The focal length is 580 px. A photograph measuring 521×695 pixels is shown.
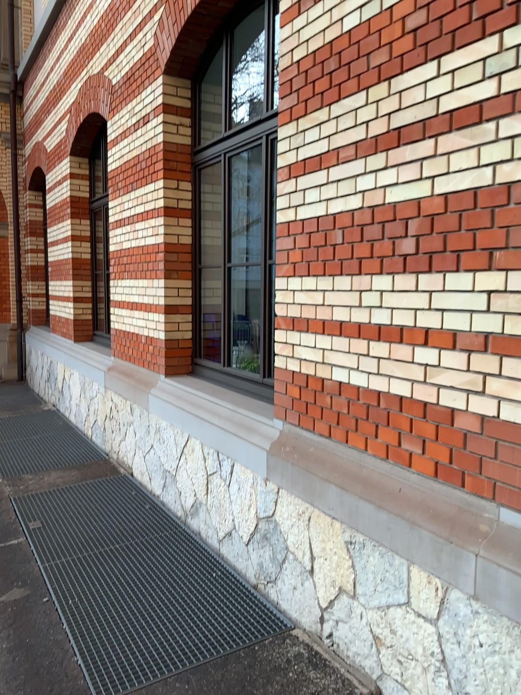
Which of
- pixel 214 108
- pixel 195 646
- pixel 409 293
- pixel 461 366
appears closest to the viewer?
pixel 461 366

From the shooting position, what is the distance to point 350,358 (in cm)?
262

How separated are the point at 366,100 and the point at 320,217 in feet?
1.83

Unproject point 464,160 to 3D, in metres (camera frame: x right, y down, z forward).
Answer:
(0.71, -0.63, 2.01)

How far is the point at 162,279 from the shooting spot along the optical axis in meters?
4.76

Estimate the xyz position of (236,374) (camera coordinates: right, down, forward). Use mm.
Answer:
(-171, 255, 4227)

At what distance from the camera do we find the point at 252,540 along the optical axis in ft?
10.8

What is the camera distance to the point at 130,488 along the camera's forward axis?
4664 millimetres

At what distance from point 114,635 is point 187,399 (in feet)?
5.45

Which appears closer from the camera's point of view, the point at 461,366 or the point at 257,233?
the point at 461,366

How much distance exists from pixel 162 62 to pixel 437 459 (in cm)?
374

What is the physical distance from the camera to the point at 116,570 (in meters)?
3.30

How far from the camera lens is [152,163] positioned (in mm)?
4777

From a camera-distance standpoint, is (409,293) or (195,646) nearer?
(409,293)

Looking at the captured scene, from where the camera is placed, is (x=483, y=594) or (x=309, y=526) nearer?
(x=483, y=594)

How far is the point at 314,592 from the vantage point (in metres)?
2.73

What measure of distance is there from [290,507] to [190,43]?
345 centimetres

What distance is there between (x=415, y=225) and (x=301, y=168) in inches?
33.6

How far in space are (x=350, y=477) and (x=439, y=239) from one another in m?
1.09

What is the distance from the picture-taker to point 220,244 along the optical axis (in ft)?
14.3

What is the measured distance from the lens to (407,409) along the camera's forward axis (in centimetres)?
232

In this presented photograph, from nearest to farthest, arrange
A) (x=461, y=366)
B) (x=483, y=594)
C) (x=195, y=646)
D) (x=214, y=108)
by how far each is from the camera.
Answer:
(x=483, y=594) < (x=461, y=366) < (x=195, y=646) < (x=214, y=108)

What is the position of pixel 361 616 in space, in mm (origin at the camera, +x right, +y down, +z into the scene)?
(430, 1171, 2443)
